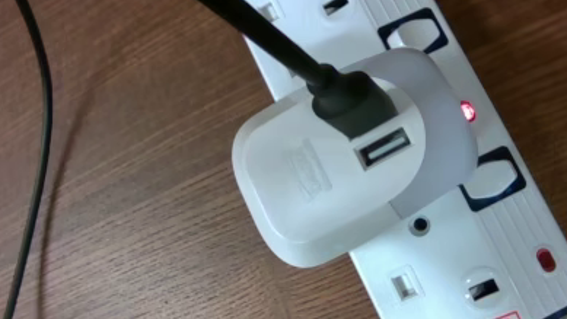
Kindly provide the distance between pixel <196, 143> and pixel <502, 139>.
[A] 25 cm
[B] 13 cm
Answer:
B
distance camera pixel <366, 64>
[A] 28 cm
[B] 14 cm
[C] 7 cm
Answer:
B
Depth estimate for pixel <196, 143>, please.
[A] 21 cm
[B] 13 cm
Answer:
A
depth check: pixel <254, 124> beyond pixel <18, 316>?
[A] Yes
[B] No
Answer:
B
